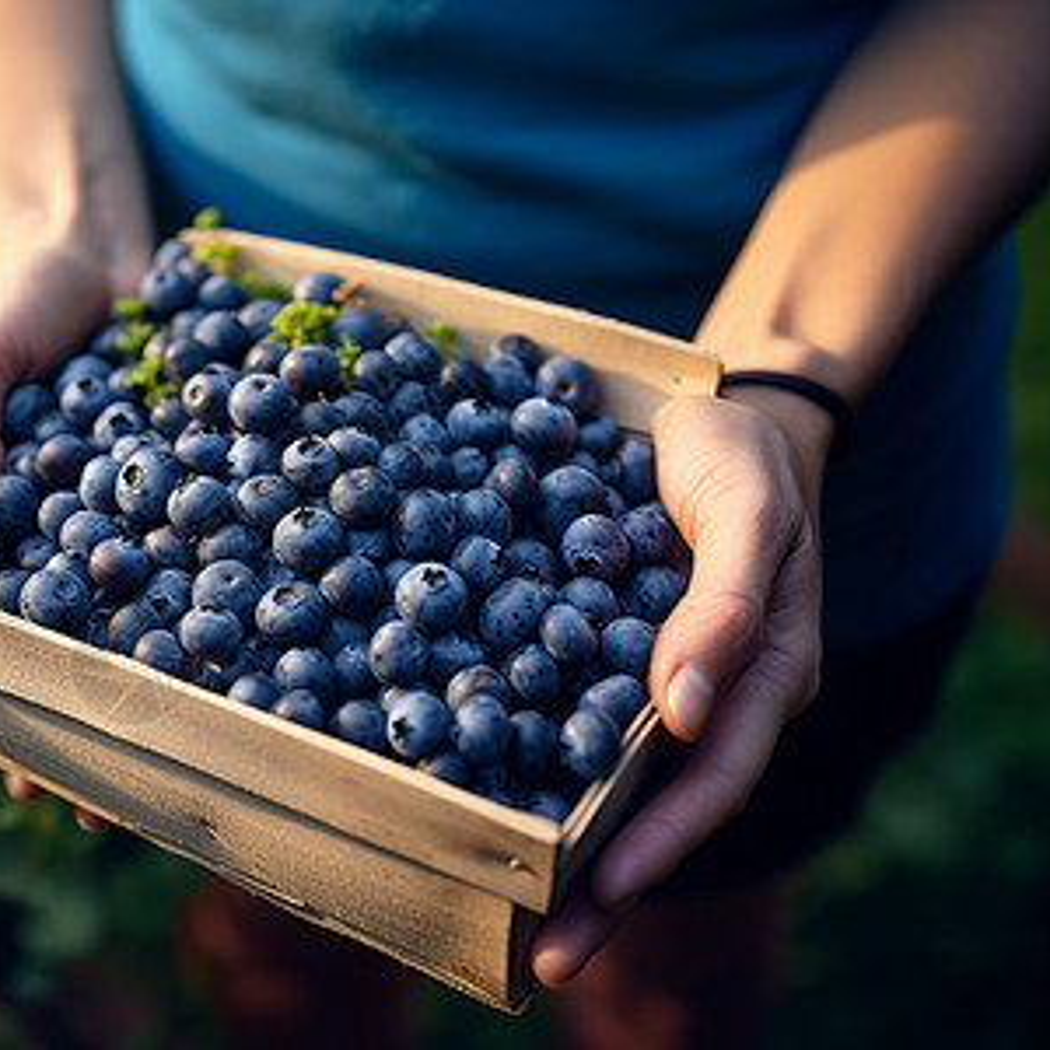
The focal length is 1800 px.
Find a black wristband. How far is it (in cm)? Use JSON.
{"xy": [810, 397], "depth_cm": 57.2}
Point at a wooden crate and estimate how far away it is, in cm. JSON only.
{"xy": [274, 764], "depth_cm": 48.6}
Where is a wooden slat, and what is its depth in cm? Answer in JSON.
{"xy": [260, 845], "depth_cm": 51.6}
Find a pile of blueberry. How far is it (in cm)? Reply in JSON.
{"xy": [330, 526], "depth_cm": 52.9}
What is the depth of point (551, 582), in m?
0.541
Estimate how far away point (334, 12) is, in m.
0.619
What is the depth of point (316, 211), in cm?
67.4
